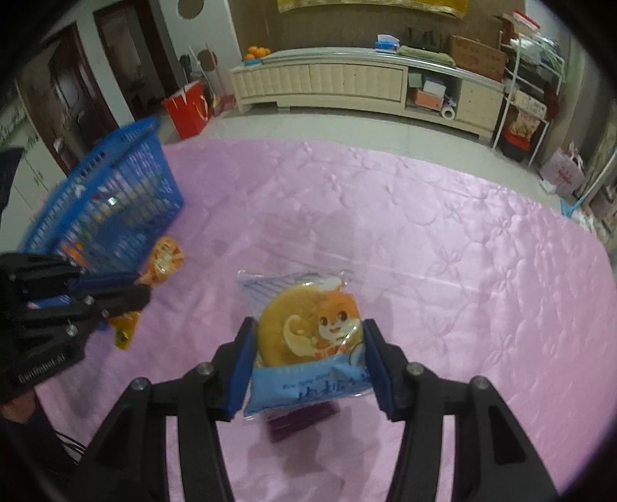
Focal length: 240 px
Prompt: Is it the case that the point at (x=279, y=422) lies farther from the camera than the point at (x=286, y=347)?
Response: Yes.

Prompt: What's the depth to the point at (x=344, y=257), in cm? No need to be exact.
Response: 22 cm.

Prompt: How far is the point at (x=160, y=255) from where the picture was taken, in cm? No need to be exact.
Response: 14 cm.

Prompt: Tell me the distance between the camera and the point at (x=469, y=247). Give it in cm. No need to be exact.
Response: 20 cm.

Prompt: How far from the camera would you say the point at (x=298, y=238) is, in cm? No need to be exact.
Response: 23 cm.

